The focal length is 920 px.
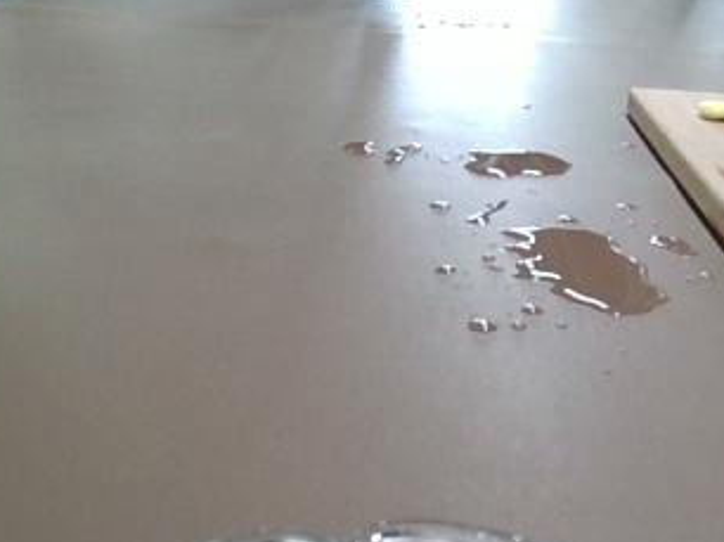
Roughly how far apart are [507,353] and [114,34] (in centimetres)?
68.0

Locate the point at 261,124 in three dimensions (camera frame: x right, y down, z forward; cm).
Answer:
(-6.2, -9.1, 60.5)

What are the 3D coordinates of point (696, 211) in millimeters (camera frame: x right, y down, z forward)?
(174, -31, 466)

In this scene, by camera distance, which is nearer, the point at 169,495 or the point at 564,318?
the point at 169,495

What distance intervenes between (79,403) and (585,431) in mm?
157

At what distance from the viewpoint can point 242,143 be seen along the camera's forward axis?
563mm

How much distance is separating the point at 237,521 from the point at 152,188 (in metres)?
0.280

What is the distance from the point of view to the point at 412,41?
3.008 feet

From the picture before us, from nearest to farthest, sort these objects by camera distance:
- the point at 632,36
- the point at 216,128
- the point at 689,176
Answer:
the point at 689,176, the point at 216,128, the point at 632,36

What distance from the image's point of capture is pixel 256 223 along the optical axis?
440 mm

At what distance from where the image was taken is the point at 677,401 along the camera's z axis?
290 mm

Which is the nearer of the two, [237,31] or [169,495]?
[169,495]

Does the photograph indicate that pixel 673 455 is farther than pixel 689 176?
No

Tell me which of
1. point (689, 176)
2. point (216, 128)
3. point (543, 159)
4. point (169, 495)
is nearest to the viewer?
point (169, 495)

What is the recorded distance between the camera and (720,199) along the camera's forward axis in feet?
1.420

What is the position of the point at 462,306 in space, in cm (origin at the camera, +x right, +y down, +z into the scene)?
(4.0, 1.4, 35.8)

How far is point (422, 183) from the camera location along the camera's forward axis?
1.650ft

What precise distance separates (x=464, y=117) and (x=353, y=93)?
0.095 m

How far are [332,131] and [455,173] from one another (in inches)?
4.37

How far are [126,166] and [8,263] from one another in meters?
0.136

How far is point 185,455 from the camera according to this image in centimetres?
26.4

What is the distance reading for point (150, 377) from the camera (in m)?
0.305

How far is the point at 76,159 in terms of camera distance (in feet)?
1.737
